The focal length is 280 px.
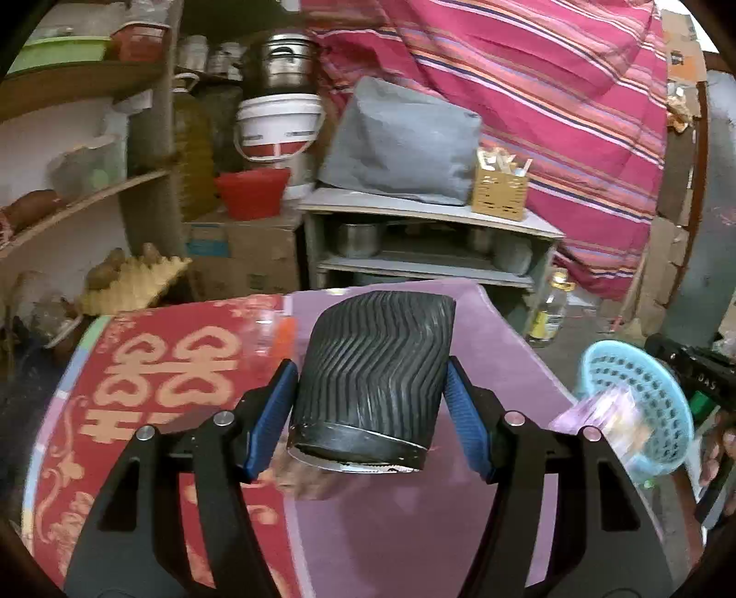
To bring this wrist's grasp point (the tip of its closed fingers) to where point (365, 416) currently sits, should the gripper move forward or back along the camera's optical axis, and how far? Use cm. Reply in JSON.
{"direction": "back", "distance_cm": 4.3}

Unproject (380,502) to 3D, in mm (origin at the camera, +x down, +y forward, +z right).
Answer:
(174, 190, 11)

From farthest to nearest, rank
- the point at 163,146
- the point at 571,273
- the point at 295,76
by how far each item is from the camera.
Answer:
the point at 571,273
the point at 295,76
the point at 163,146

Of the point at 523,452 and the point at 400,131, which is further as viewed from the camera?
the point at 400,131

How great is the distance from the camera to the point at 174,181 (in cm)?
58.2

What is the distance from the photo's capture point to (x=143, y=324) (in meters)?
0.350

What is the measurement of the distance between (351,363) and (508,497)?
68 millimetres

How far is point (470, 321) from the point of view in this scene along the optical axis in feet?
1.347

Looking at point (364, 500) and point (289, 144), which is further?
point (289, 144)

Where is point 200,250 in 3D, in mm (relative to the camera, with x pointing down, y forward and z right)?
(-120, 695, -469)

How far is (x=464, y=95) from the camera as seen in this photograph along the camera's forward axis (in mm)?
818

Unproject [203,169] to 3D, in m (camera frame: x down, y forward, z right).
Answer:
(-0.400, 0.750, -0.536)

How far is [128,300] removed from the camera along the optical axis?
0.492m

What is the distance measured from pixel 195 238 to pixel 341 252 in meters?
0.460

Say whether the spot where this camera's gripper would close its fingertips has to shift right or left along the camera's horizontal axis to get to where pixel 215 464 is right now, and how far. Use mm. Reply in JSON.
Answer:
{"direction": "left", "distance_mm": 37}

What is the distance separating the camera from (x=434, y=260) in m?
0.916

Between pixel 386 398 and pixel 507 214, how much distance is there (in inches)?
30.77

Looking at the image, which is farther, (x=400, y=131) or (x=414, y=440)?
(x=400, y=131)

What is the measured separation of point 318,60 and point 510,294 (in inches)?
43.20

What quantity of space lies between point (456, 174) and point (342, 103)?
57.1cm

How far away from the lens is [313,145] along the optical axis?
0.893m

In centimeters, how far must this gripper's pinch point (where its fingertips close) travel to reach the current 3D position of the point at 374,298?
3.5

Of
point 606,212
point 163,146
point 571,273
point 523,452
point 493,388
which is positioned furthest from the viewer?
point 571,273

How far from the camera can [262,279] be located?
28.33 inches

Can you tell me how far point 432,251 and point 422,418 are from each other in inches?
35.94

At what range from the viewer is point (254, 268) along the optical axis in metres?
0.707

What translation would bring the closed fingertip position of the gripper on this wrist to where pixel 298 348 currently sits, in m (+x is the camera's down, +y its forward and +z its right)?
(0.036, 0.216, -0.087)
